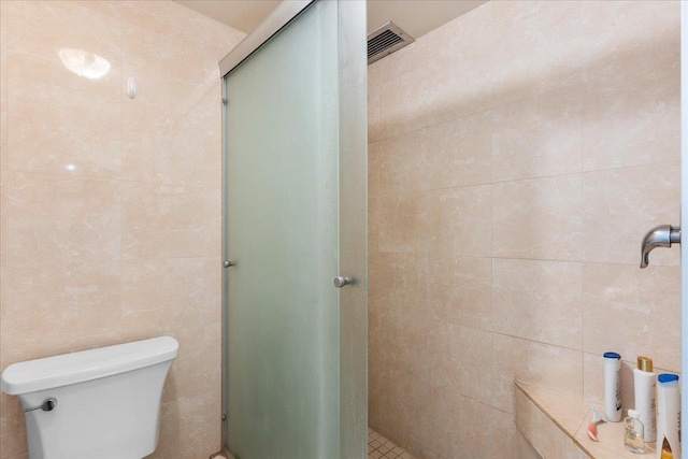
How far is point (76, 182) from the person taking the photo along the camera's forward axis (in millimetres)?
1277

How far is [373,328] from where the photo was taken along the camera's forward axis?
1.98 metres

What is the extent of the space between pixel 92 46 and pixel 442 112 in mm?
1462

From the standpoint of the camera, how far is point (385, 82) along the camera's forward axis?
75.3 inches

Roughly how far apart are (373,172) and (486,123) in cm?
68

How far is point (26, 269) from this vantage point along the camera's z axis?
1188mm

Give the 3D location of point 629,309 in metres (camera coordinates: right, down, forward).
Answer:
(0.92, 0.26, 1.11)

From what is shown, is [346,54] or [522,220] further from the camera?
[522,220]

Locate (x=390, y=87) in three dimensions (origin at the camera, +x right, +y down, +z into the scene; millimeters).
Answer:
(255, -774, 1882)

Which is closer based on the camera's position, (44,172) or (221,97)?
(44,172)

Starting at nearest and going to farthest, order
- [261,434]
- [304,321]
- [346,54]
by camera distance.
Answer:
[346,54] < [304,321] < [261,434]

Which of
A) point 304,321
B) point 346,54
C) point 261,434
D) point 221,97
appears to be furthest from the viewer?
point 221,97

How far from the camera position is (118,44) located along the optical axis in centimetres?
137

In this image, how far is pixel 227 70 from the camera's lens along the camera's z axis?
62.2 inches

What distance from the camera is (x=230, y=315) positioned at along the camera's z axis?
1597mm

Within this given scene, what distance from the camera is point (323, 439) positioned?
3.42ft

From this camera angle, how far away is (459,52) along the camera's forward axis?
61.9 inches

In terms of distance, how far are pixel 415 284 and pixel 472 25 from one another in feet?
3.99

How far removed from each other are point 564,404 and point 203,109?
188 cm

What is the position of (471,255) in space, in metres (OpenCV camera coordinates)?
(0.56, 0.11, 1.52)

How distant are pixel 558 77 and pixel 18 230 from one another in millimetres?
1978

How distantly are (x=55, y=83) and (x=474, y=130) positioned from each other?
1.63 m

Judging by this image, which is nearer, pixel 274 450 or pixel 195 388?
pixel 274 450
